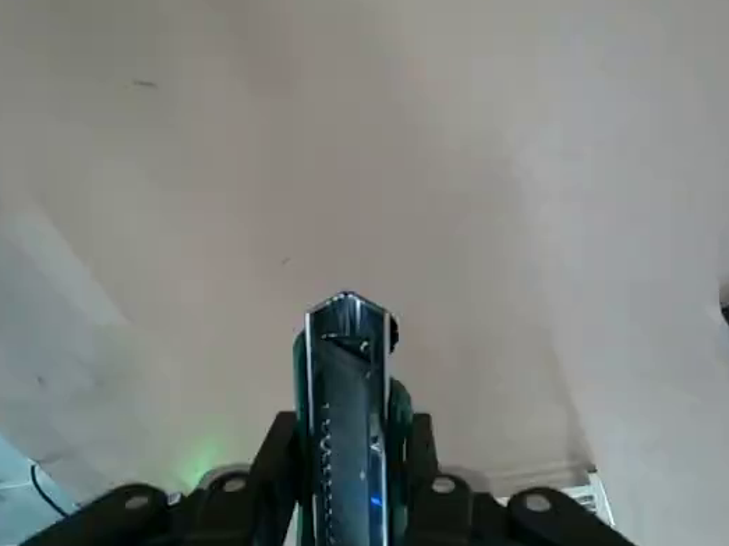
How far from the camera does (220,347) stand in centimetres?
61.6

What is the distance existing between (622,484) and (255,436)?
47.1cm

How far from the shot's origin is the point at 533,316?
21.29 inches

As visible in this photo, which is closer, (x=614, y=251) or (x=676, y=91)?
(x=676, y=91)

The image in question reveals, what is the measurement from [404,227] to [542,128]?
0.485ft

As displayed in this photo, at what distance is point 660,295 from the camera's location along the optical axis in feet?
1.674

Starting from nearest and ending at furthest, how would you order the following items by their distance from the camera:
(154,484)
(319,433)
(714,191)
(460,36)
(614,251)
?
1. (319,433)
2. (460,36)
3. (714,191)
4. (614,251)
5. (154,484)

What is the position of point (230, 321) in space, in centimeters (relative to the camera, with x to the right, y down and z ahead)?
(-14.4, 5.2, 59.2)

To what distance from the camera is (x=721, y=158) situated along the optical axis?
427 mm

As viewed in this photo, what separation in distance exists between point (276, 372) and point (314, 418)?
1.663ft

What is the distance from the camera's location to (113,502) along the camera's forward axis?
0.335ft

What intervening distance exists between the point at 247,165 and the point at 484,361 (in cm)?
31.8

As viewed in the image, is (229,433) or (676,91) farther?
(229,433)

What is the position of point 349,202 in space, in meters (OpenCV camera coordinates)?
(-0.014, -0.064, 0.492)

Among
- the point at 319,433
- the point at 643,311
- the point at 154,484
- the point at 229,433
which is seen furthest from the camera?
the point at 154,484

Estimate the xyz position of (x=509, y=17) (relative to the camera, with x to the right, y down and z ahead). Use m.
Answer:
(0.106, -0.188, 0.388)

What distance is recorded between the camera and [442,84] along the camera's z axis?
1.382ft

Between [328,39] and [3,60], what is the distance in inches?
10.83

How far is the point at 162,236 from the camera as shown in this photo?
538 mm

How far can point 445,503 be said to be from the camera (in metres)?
0.102

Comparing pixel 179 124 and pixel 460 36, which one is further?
pixel 179 124

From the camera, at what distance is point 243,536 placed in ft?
0.302

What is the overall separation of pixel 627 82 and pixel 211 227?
15.12 inches
